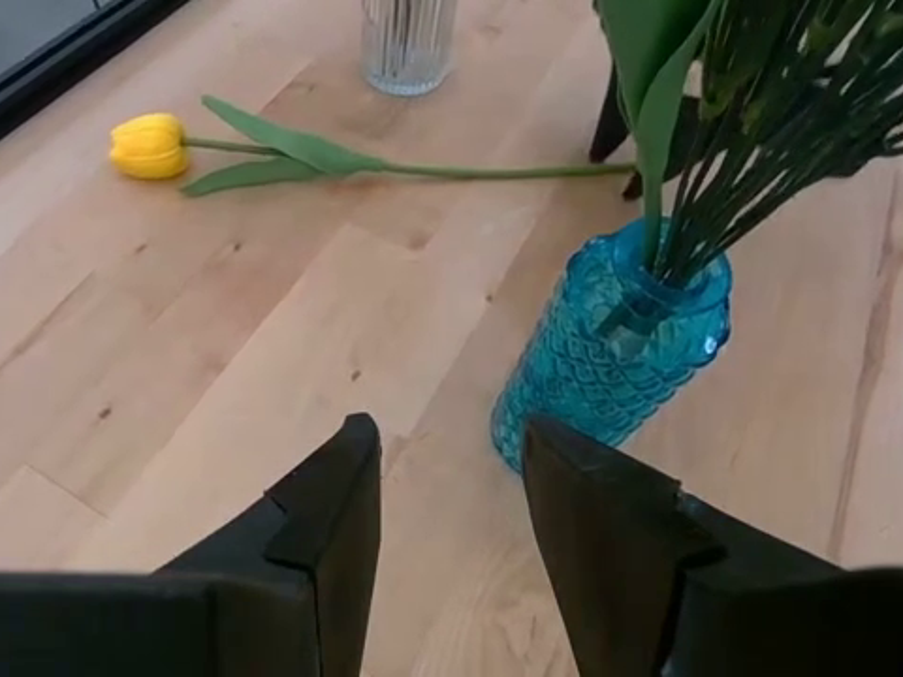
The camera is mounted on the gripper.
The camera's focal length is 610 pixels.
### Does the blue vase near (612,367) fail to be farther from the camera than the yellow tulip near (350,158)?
Yes.

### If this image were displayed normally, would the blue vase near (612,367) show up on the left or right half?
Right.

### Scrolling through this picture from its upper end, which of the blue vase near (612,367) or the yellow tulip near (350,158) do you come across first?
The yellow tulip.

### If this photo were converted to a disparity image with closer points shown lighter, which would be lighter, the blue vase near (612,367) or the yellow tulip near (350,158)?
The blue vase.

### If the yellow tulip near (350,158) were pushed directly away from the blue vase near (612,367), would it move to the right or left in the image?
Left.

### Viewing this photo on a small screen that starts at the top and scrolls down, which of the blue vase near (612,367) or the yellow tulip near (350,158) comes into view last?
The blue vase.

